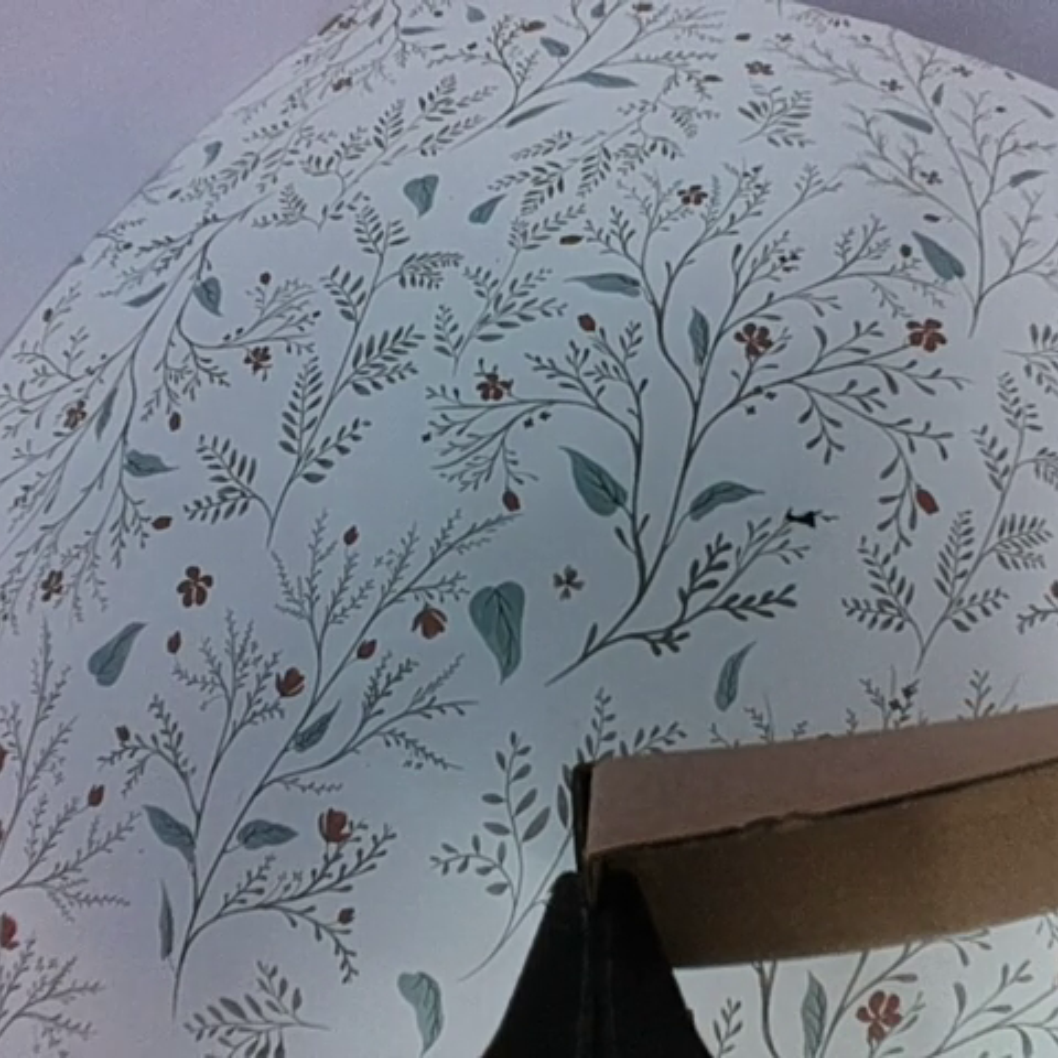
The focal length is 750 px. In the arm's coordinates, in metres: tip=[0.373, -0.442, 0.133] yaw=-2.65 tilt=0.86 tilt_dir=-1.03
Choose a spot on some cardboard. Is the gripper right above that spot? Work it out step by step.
Cardboard: at (856, 843)
Going straight down, the gripper lands at: (625, 870)
Offset right in the picture ~ 0.033 m
Offset up in the picture ~ 0.007 m
Picture right, in the arm's axes = (cos(yaw), sin(yaw)) = (cos(-2.65), sin(-2.65)) = (-0.882, -0.472)
Picture up, in the arm's axes = (-sin(yaw), cos(yaw)) = (0.472, -0.882)
Move = offset right * picture right + offset up * picture up = 0.033 * (-0.882, -0.472) + 0.007 * (0.472, -0.882) = (-0.026, -0.022) m
New position = tip + move = (0.373, -0.442) + (-0.026, -0.022) = (0.347, -0.464) m
Length of the move = sqrt((-0.026)**2 + (-0.022)**2) = 0.034 m
Lined up (within 0.02 m)? 0.034 >= 0.02, so no
